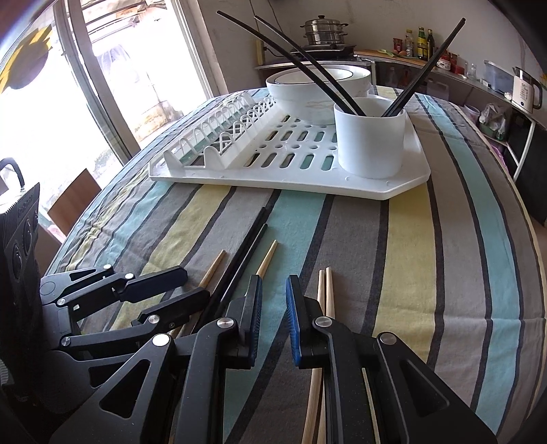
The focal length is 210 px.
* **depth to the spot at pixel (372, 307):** 11.9 cm
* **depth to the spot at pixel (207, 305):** 14.2 cm
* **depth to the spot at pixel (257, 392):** 10.0 cm
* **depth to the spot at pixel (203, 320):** 13.6 cm
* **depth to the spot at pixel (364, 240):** 15.2 cm
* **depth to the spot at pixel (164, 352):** 5.9 cm
